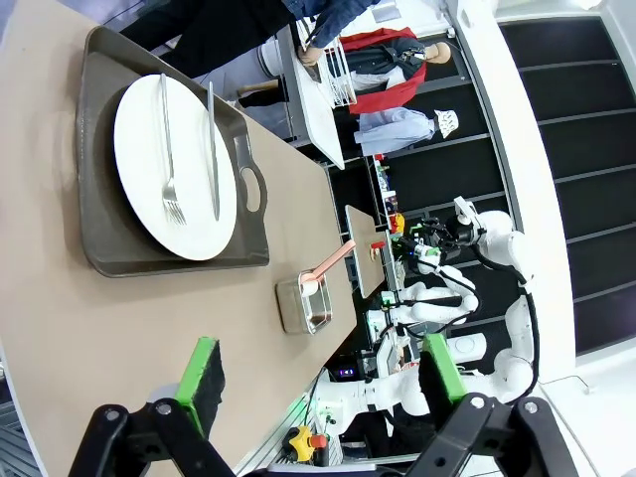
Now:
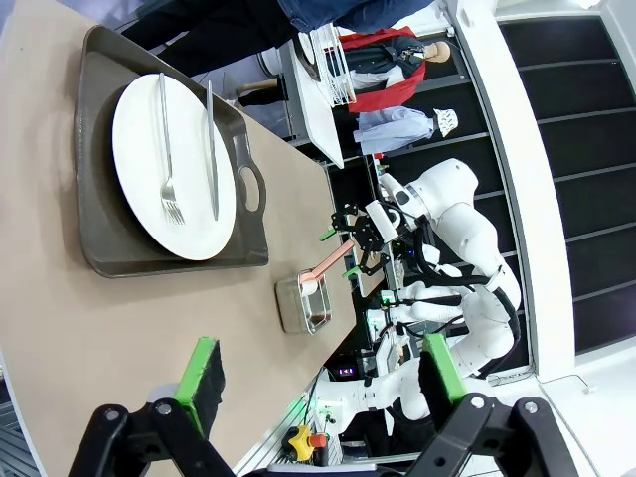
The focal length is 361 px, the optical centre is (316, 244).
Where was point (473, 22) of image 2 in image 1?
[473, 23]
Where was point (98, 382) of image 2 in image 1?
[100, 381]
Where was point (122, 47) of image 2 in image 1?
[124, 47]
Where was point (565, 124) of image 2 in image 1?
[566, 125]
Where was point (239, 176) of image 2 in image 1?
[240, 176]
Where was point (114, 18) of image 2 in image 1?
[115, 19]
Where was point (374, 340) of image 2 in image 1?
[374, 341]
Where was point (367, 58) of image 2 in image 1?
[367, 59]
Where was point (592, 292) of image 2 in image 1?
[593, 293]
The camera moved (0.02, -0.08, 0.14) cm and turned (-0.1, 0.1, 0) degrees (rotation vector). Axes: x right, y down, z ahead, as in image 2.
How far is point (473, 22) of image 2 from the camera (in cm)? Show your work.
Match in image 1: (473, 23)
Lens distortion: too large to triangulate
Depth ≈ 396.7 cm
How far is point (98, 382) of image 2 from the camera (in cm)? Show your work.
Match in image 1: (100, 381)
Lens distortion: too large to triangulate
Depth ≈ 27.2 cm
